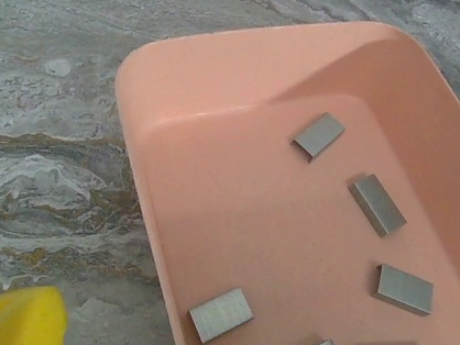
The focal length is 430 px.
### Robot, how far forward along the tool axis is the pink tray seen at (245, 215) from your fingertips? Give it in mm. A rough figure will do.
77 mm

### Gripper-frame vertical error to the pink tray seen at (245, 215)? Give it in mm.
28 mm down

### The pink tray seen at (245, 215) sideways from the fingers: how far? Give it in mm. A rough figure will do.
13 mm left

